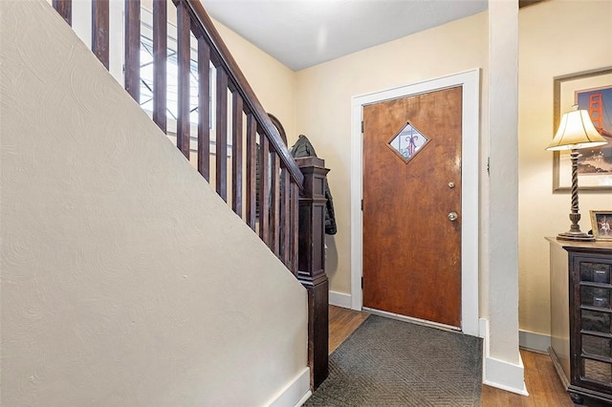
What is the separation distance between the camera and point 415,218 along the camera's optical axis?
242 cm

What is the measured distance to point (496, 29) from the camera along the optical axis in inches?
62.9

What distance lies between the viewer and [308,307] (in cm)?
153

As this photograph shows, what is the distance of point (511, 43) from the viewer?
1.56 m

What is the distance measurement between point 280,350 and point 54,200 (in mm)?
1077

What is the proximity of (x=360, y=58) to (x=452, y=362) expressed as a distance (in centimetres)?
252

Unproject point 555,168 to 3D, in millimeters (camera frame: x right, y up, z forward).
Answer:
(1619, 227, 1882)

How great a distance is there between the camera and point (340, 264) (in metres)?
2.82

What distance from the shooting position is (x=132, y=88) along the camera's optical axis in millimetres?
814

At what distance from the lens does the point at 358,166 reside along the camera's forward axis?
2.70 meters

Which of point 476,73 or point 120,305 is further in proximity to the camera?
point 476,73

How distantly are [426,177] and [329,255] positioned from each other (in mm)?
1169

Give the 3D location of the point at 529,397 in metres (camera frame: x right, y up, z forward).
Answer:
(1.17, -1.02, 1.51)

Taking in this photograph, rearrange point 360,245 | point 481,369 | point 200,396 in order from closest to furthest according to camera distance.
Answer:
point 200,396 → point 481,369 → point 360,245

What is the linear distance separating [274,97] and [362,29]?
98 cm

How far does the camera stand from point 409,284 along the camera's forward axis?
8.02 feet

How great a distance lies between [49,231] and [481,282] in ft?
8.18

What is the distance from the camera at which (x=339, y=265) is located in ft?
9.27

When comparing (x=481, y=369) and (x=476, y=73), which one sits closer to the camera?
(x=481, y=369)

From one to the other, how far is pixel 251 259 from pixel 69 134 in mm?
725

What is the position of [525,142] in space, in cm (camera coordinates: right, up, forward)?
(149, 41, 197)

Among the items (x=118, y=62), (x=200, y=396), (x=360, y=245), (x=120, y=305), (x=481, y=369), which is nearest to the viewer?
(x=120, y=305)

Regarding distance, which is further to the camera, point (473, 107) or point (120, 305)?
point (473, 107)
